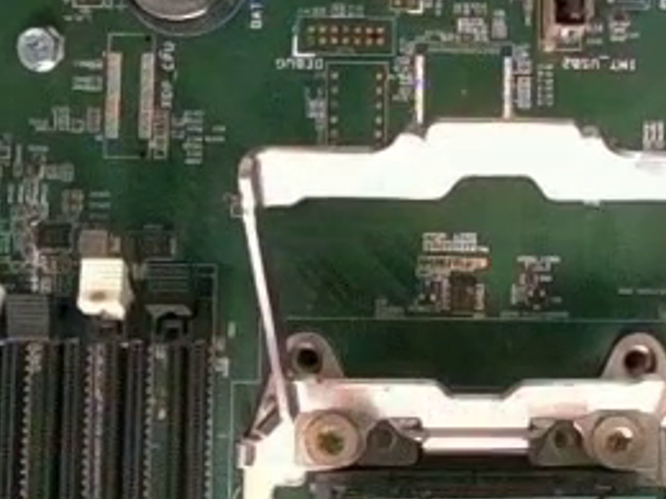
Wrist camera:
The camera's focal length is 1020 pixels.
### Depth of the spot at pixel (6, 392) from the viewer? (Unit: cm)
17.4 centimeters

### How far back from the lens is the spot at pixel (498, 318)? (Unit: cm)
17.0 centimeters

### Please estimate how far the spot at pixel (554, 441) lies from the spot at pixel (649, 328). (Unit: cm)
2.5 centimeters

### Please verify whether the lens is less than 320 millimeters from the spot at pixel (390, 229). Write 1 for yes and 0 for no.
1

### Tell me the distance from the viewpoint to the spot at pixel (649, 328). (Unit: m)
0.168 meters

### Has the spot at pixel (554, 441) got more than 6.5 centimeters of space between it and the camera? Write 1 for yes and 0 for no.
1

